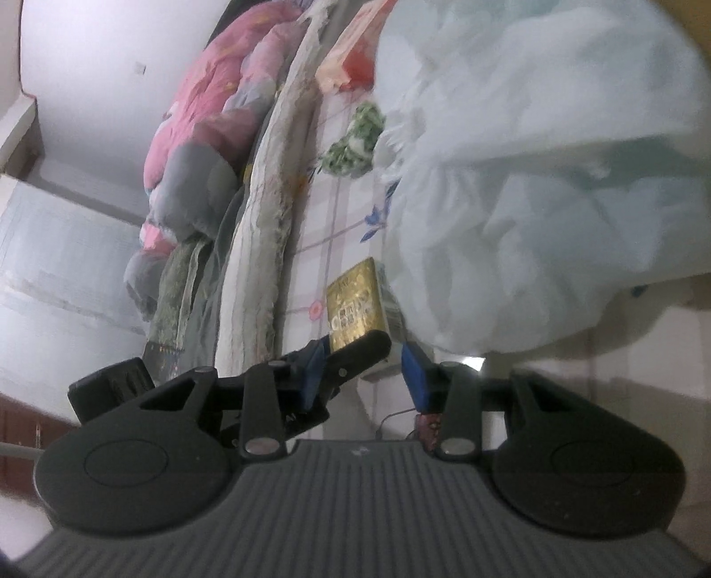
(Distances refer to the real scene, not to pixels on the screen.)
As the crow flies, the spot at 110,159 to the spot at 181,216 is 335.8 centimeters.
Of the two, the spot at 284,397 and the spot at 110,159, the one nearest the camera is the spot at 284,397.
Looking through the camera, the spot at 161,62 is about 183.1 centimeters away.
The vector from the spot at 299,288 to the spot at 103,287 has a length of 268.7 centimeters.
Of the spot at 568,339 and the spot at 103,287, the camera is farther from the spot at 103,287.
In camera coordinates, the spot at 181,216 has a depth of 60.6 centimeters.
